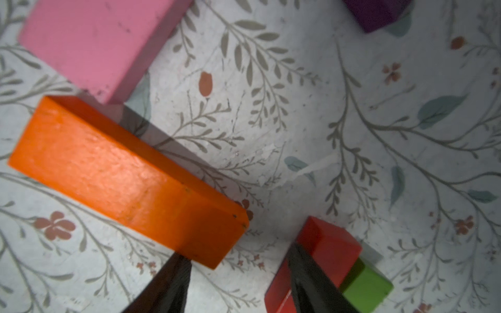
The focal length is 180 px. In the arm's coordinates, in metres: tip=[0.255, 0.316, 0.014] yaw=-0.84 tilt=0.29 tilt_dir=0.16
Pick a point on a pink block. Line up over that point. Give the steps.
Pink block: pixel (100, 40)
Where the gripper would land: (242, 245)
Error right in the image ≈ -0.050 m
Error up in the image ≈ 0.090 m
Image right, in the arm's axes = (cos(yaw), sin(yaw)) = (cos(-0.84), sin(-0.84)) = (0.667, -0.745)
Image up, in the arm's axes = (-sin(yaw), cos(yaw)) = (0.745, 0.667)
Move = error right · image right + error up · image up = -0.050 · (0.667, -0.745) + 0.090 · (0.745, 0.667) = (0.034, 0.097) m
New position = tip + move = (0.255, 0.316) + (0.034, 0.097) = (0.289, 0.413) m
Distance to move = √(0.034² + 0.097²) = 0.103 m
Lined up already (within 0.02 m)? 0.103 ≥ 0.02, so no
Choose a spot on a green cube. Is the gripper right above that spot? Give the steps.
Green cube: pixel (366, 287)
Where the gripper would land: (242, 245)
Error right in the image ≈ 0.071 m
Error up in the image ≈ -0.024 m
Image right, in the arm's axes = (cos(yaw), sin(yaw)) = (cos(-0.84), sin(-0.84)) = (0.667, -0.745)
Image up, in the arm's axes = (-sin(yaw), cos(yaw)) = (0.745, 0.667)
Move = error right · image right + error up · image up = 0.071 · (0.667, -0.745) + (-0.024) · (0.745, 0.667) = (0.029, -0.069) m
New position = tip + move = (0.255, 0.316) + (0.029, -0.069) = (0.284, 0.247) m
Distance to move = √(0.029² + (-0.069)²) = 0.075 m
Lined up (within 0.02 m)? 0.075 ≥ 0.02, so no
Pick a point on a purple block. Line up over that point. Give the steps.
Purple block: pixel (376, 13)
Where the gripper would land: (242, 245)
Error right in the image ≈ 0.052 m
Error up in the image ≈ 0.106 m
Image right, in the arm's axes = (cos(yaw), sin(yaw)) = (cos(-0.84), sin(-0.84)) = (0.667, -0.745)
Image up, in the arm's axes = (-sin(yaw), cos(yaw)) = (0.745, 0.667)
Move = error right · image right + error up · image up = 0.052 · (0.667, -0.745) + 0.106 · (0.745, 0.667) = (0.114, 0.032) m
New position = tip + move = (0.255, 0.316) + (0.114, 0.032) = (0.369, 0.348) m
Distance to move = √(0.114² + 0.032²) = 0.118 m
Lined up already (within 0.02 m)? 0.118 ≥ 0.02, so no
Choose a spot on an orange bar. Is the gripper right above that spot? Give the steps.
Orange bar: pixel (75, 151)
Where the gripper would land: (242, 245)
Error right in the image ≈ -0.064 m
Error up in the image ≈ 0.056 m
Image right, in the arm's axes = (cos(yaw), sin(yaw)) = (cos(-0.84), sin(-0.84)) = (0.667, -0.745)
Image up, in the arm's axes = (-sin(yaw), cos(yaw)) = (0.745, 0.667)
Move = error right · image right + error up · image up = -0.064 · (0.667, -0.745) + 0.056 · (0.745, 0.667) = (-0.001, 0.085) m
New position = tip + move = (0.255, 0.316) + (-0.001, 0.085) = (0.254, 0.401) m
Distance to move = √((-0.001)² + 0.085²) = 0.085 m
Lined up (within 0.02 m)? 0.085 ≥ 0.02, so no
